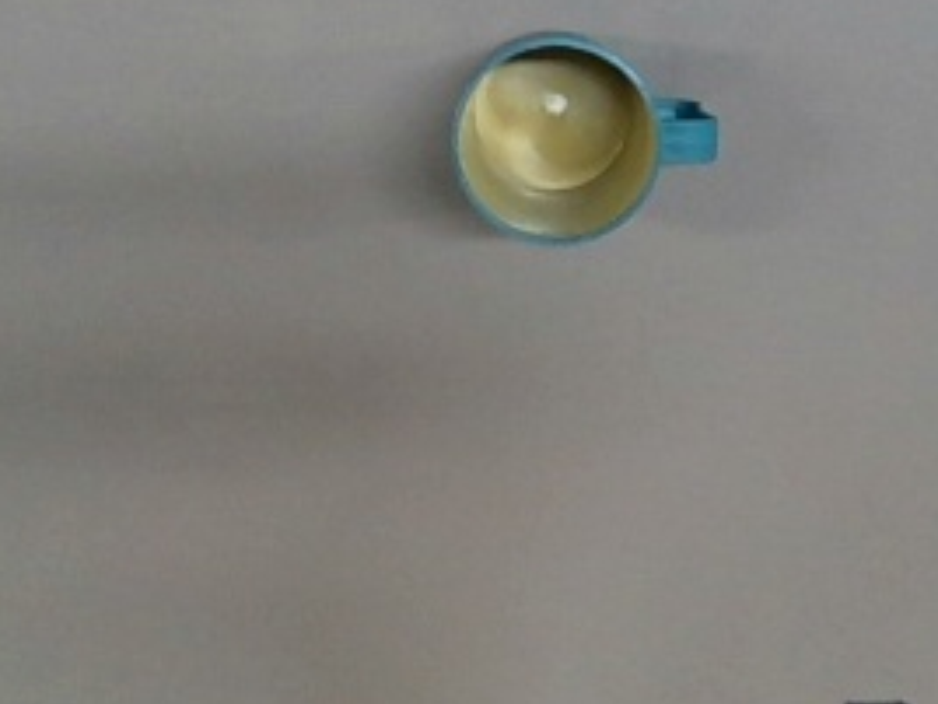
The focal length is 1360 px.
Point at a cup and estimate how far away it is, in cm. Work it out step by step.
Location: (568, 138)
Edge pixels: (469, 201), (641, 80)
Span in the image = √((641 - 469)² + (201 - 80)²) = 210 px
Real span ≈ 9.1 cm
Depth = focal length × real span / span in the image = 1360 × 9.1 / 210 = 58.9 cm
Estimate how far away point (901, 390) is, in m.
0.648
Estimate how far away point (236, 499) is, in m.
0.666
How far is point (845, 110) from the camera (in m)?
0.620
